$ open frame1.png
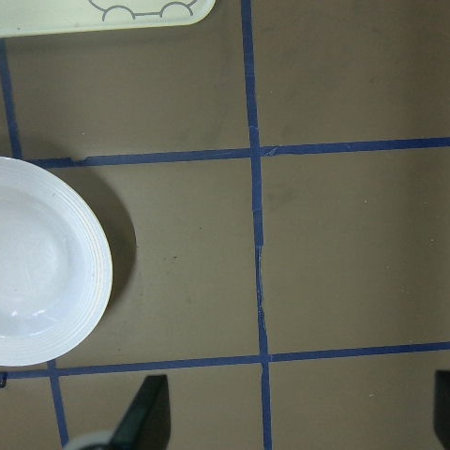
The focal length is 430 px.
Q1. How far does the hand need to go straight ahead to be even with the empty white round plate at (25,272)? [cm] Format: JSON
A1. {"value_cm": 31.1}

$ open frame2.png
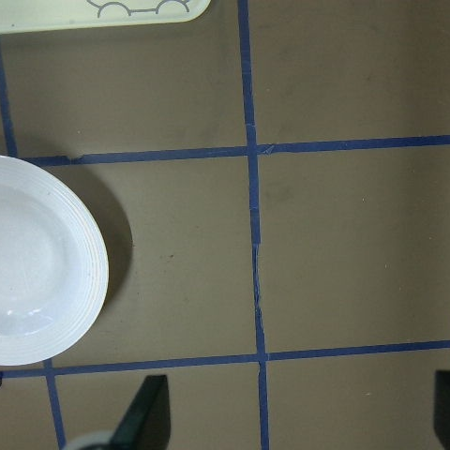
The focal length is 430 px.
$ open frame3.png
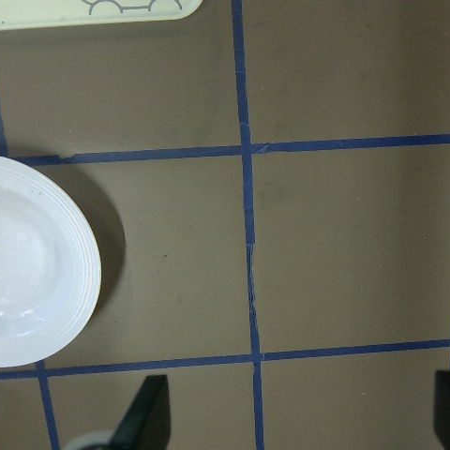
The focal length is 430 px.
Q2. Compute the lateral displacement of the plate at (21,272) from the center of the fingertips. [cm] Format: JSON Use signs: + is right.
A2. {"right_cm": -27.5}

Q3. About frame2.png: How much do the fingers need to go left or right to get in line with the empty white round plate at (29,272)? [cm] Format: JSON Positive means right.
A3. {"right_cm": -26.9}

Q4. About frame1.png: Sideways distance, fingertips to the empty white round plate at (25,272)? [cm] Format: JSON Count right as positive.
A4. {"right_cm": -27.5}

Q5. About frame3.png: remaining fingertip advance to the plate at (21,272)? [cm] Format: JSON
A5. {"value_cm": 30.2}

